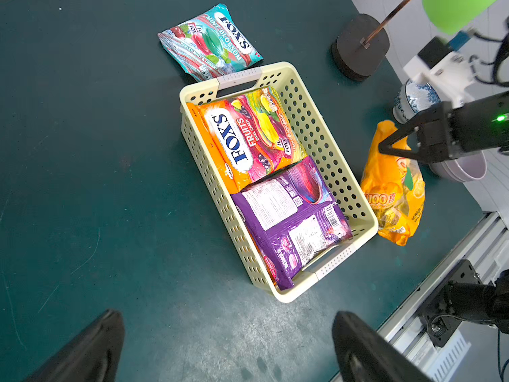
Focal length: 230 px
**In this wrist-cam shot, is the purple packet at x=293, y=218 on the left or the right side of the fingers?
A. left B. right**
B

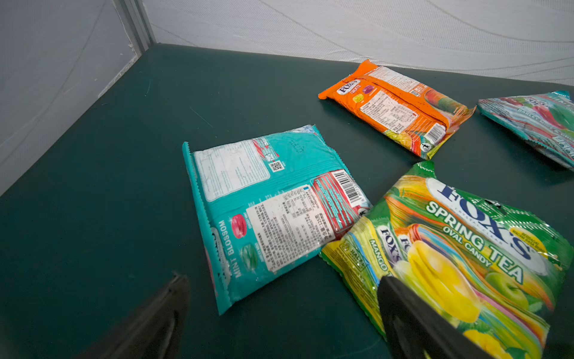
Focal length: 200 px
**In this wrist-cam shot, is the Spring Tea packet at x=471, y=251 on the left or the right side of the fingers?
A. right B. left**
A

